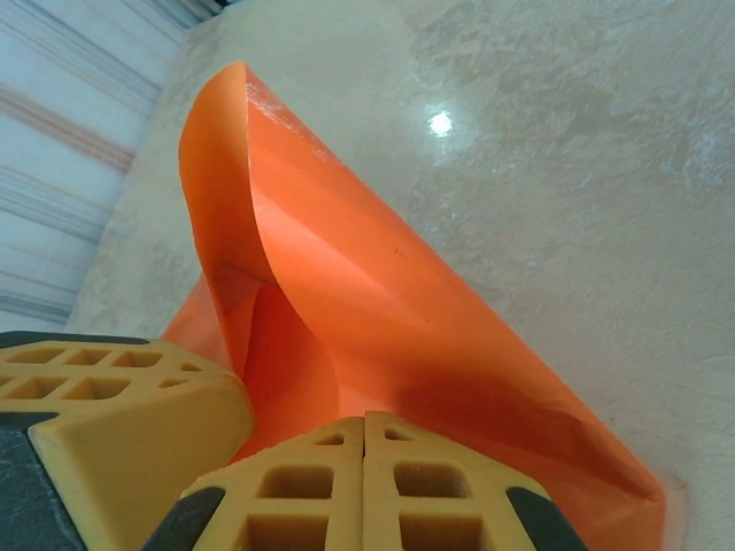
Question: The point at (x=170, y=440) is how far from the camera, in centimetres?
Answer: 9.2cm

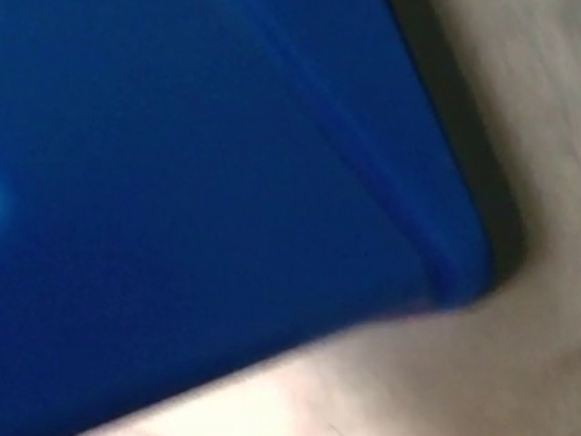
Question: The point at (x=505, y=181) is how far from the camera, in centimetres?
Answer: 6.9cm

